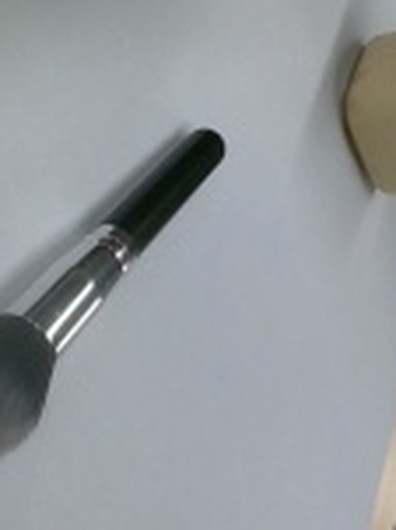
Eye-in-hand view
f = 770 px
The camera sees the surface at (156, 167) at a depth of 11.4in.
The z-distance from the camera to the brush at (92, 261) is 9.3in.
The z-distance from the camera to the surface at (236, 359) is 13.1in.
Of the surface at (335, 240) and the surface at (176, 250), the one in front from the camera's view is the surface at (176, 250).
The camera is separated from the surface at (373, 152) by 17.7in.
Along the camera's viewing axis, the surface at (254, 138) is 14.0in out.
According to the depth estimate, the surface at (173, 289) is 11.7in from the camera.
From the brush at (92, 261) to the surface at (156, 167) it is 2.6in.
